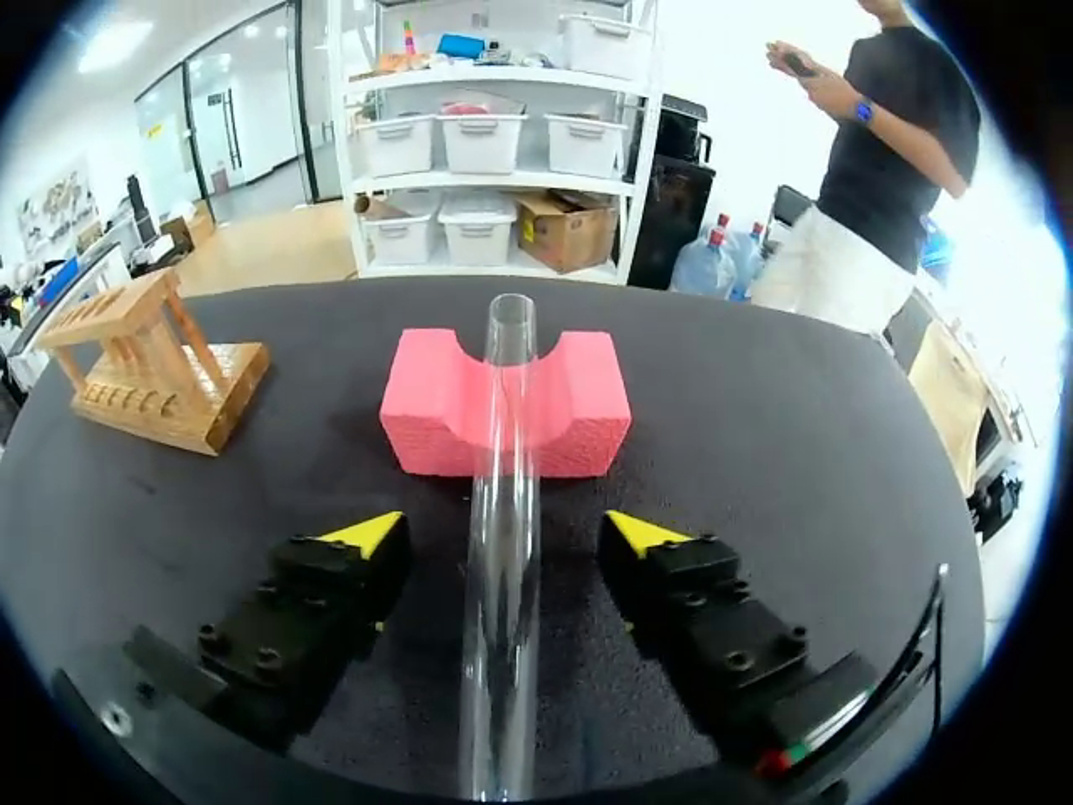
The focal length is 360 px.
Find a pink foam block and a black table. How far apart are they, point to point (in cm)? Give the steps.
Pink foam block: pixel (579, 411), depth ≈ 10.8 cm
Black table: pixel (805, 436), depth ≈ 15.0 cm
Difference across the image ≈ 14.7 cm
Depth difference = 15.0 − 10.8 = 4.2 cm
Straight-line distance = √(difference across the image² + depth difference²) = √(14.7² + 4.2²) = 15.3 cm
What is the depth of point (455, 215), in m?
1.270
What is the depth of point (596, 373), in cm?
11.7
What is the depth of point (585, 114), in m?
1.210
